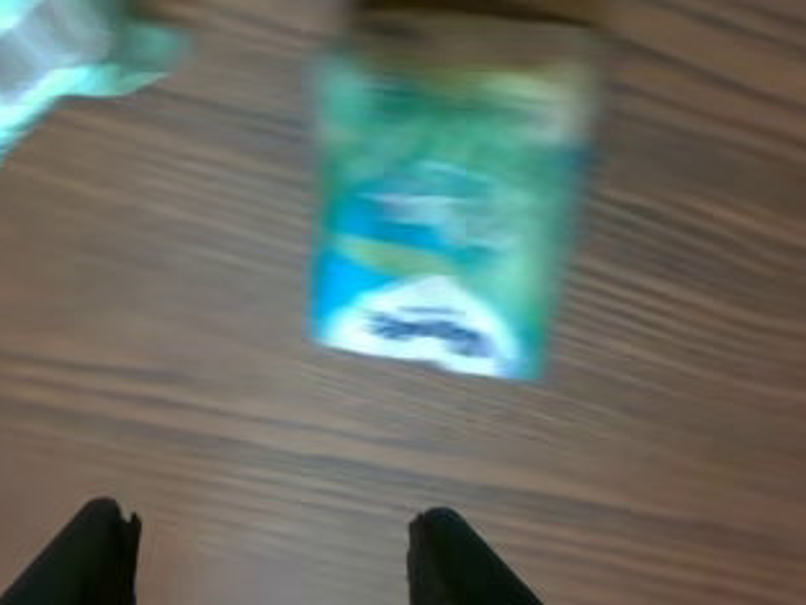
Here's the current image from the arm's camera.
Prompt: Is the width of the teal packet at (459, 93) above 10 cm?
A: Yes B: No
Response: B

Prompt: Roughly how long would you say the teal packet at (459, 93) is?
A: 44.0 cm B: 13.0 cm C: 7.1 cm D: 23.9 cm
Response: C

